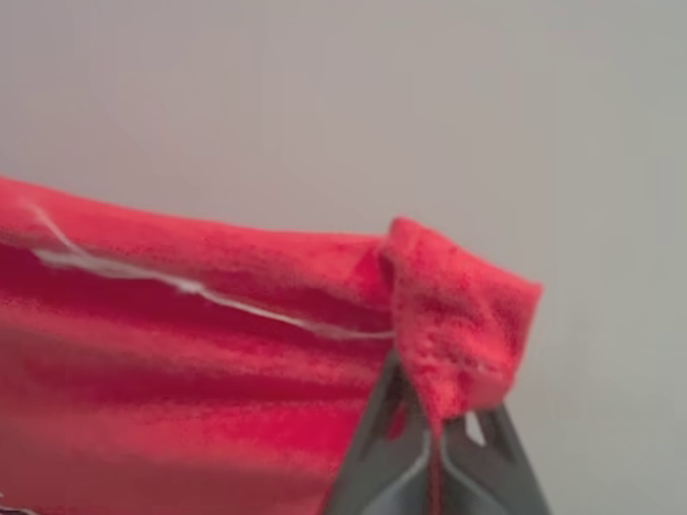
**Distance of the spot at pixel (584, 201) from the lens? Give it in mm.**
About 229 millimetres

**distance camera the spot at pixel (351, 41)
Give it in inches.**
About 9 inches

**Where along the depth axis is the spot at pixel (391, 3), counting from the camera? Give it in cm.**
About 22 centimetres

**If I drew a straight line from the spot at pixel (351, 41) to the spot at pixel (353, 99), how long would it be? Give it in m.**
About 0.02 metres

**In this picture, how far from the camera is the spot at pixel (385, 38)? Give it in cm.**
About 23 centimetres

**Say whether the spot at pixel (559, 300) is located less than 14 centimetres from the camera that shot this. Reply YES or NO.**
NO

